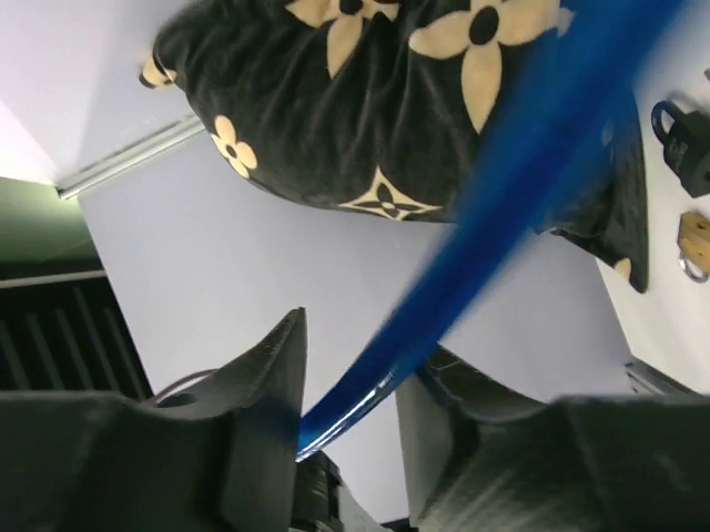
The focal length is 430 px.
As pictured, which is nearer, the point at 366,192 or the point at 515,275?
the point at 366,192

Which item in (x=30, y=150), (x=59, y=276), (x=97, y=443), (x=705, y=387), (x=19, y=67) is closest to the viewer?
(x=97, y=443)

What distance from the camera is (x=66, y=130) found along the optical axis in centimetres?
74.8

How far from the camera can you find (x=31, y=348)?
1.815 meters

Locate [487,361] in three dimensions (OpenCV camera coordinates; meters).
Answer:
(0.253, 0.180, 0.823)

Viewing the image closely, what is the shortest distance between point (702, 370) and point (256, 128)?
2.080 ft

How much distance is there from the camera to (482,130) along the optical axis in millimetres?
452

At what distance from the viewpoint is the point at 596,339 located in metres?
0.786

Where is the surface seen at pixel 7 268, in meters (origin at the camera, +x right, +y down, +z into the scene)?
(-1.465, 0.006, 1.807)

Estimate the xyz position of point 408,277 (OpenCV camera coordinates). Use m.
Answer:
(0.103, 0.020, 0.831)

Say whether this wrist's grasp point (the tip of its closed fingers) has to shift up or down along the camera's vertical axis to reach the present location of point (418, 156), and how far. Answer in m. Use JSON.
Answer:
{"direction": "up", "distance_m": 0.147}

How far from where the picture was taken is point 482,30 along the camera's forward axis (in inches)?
16.34

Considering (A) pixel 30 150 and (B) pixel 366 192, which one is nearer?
(B) pixel 366 192

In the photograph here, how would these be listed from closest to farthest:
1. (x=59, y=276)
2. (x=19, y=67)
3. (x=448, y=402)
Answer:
(x=448, y=402) → (x=19, y=67) → (x=59, y=276)

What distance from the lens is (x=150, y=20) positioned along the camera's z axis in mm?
575

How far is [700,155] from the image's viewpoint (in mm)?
335

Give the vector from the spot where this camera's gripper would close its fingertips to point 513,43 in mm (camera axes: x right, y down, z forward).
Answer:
(151, -228, 255)

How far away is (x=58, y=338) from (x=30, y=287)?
254 millimetres

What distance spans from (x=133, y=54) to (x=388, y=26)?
39.1cm

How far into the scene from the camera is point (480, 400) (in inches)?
2.88

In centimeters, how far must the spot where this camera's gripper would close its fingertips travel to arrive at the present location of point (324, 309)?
72.2

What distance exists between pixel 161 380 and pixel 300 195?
1.868 feet

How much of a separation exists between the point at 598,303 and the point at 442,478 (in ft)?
2.720

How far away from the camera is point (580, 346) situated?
793 millimetres

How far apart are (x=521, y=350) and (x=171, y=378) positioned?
2.393ft

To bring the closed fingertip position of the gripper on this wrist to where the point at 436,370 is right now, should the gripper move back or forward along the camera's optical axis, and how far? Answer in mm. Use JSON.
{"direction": "back", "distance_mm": 56}

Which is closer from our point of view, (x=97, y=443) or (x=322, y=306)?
(x=97, y=443)
